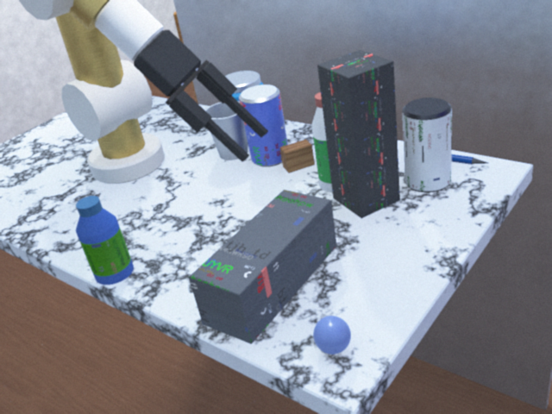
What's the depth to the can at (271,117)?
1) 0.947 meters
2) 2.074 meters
1
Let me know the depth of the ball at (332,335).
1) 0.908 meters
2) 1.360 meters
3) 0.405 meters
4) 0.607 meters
4
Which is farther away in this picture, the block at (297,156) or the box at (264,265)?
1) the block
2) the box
1
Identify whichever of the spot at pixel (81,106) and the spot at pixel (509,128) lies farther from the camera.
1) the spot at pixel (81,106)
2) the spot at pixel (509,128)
2
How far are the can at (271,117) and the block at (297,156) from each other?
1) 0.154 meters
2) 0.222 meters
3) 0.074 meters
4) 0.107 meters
3
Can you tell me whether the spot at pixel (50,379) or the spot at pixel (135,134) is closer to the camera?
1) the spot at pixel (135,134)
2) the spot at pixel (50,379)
1
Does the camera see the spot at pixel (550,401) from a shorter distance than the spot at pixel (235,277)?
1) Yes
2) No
2
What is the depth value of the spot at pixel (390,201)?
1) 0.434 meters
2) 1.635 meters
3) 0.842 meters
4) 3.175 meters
3
